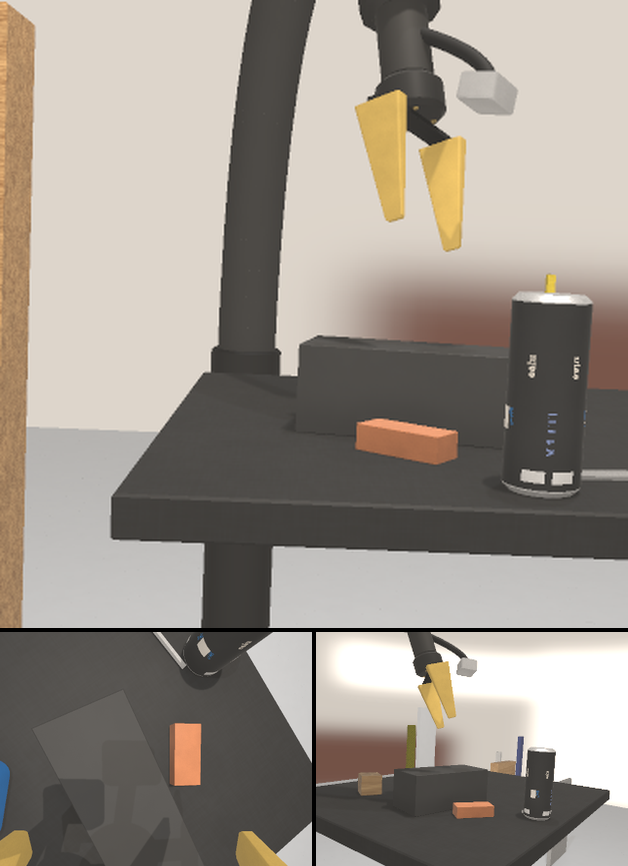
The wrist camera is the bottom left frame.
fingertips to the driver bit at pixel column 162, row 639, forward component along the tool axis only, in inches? Estimated 8.6 in.
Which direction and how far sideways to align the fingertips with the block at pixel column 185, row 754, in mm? It comes to 47 mm right.
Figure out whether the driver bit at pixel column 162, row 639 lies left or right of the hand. Right, as far as I can tell.
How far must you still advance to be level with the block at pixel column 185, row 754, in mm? 170 mm forward.
